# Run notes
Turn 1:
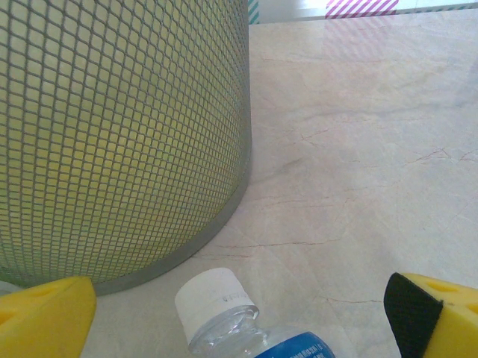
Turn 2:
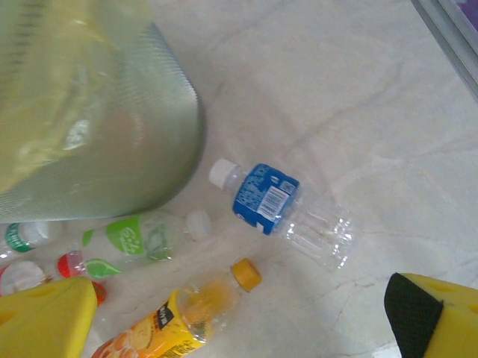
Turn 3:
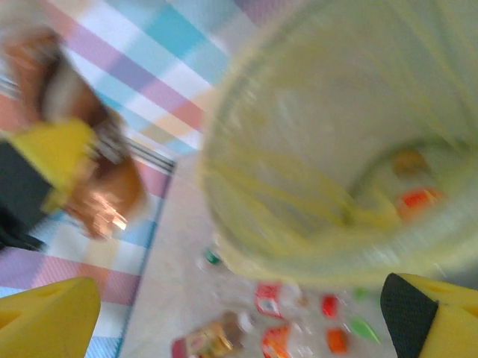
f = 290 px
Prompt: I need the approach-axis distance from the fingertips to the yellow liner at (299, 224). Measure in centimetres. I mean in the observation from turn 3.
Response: 22.6

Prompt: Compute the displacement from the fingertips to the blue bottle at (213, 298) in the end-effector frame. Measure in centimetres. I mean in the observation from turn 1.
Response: left 1.1, down 2.6, forward 2.0

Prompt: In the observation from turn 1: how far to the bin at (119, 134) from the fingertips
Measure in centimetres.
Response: 6.7

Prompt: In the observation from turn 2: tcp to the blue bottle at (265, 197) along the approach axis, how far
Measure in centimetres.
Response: 17.4

